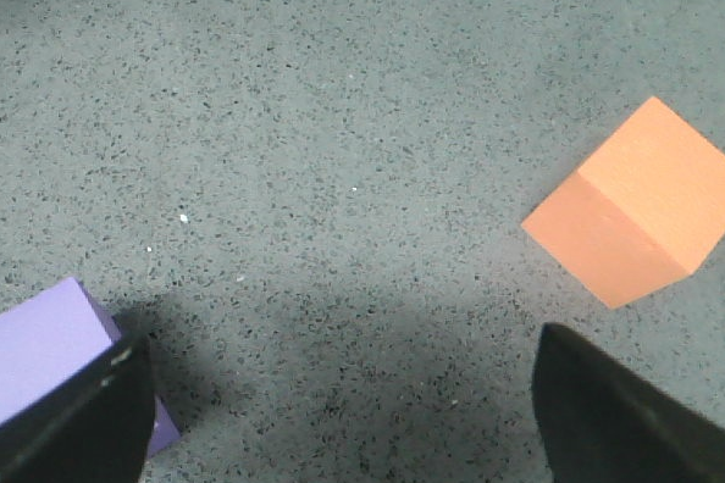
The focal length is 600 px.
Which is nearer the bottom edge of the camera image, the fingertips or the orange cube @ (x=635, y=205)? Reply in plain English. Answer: The fingertips are nearer the bottom of the camera image than the orange cube @ (x=635, y=205).
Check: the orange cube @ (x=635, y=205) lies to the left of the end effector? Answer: No.
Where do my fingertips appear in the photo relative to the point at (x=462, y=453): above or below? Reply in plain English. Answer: The fingertips appear above the point at (x=462, y=453) in the photo.
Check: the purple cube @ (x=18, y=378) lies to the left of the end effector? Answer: Yes.
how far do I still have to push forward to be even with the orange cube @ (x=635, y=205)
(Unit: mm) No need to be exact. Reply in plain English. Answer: 135 mm or so.
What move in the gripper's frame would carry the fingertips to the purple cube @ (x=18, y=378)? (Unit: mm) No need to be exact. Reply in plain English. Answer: Shift 106 mm to the left, 46 mm down and 62 mm forward.
